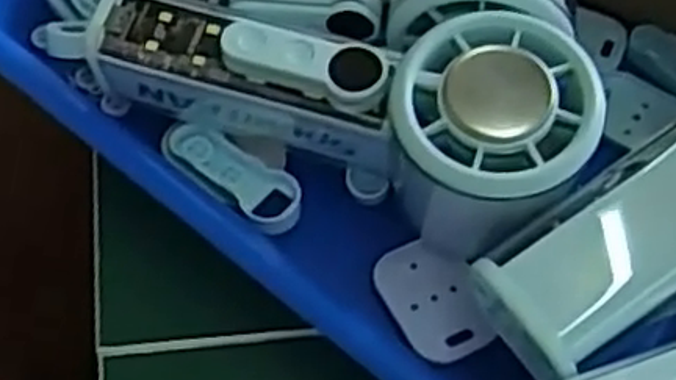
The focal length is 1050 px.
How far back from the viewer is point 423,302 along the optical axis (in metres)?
0.323

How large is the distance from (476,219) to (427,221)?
15 millimetres

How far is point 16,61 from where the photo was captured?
341mm

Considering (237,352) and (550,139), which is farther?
(237,352)

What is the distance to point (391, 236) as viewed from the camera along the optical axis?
0.333m

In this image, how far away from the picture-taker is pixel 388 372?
11.43 inches

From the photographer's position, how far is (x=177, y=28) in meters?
0.320

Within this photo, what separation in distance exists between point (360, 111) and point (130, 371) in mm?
105

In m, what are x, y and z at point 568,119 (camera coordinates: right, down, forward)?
(0.062, -0.019, 0.284)

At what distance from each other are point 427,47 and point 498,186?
1.83 inches

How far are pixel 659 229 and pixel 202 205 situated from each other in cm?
12.9

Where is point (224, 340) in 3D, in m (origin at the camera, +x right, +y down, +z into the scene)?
(-0.035, 0.046, 0.319)

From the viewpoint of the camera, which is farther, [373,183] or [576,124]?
[373,183]

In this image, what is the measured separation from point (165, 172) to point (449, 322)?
9.8cm

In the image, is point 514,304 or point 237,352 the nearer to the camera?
point 514,304

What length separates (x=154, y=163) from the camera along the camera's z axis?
31.9 cm

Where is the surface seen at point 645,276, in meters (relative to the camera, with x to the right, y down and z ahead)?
(0.080, 0.022, 0.278)

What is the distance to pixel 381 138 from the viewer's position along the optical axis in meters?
0.305

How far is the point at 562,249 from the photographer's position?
0.922 ft

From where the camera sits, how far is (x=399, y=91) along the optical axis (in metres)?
0.289

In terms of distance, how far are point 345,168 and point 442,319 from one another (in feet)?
0.184
